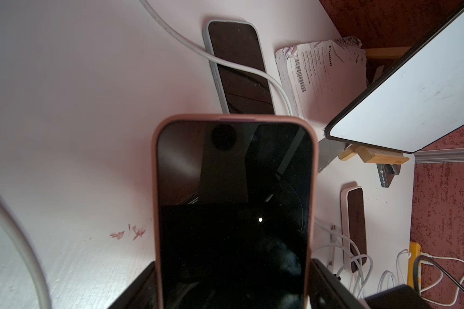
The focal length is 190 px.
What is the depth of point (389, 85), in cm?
18.7
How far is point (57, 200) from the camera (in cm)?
12.6
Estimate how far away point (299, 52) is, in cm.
26.9
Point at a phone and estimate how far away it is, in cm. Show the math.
Pixel: (235, 166)
Edge pixels: (154, 222), (311, 222)
Size in the image = 311 - 154 = 157 px
Actual size ≈ 6.9 cm
Depth = focal length × actual size / size in the image = 190 × 6.9 / 157 = 8.4 cm
